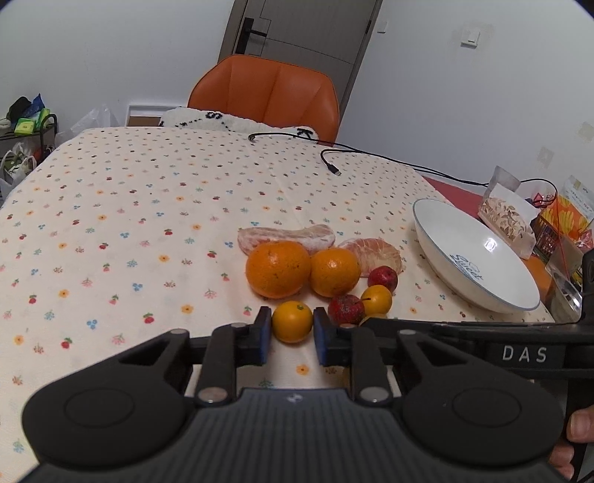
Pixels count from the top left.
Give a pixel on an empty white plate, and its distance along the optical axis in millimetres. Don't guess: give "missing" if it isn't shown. column 475, row 256, 326mm
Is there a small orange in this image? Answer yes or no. Yes.
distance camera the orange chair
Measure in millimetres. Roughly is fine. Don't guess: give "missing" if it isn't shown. 796
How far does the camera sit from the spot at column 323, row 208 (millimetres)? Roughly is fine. 314
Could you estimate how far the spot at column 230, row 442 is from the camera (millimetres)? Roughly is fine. 42
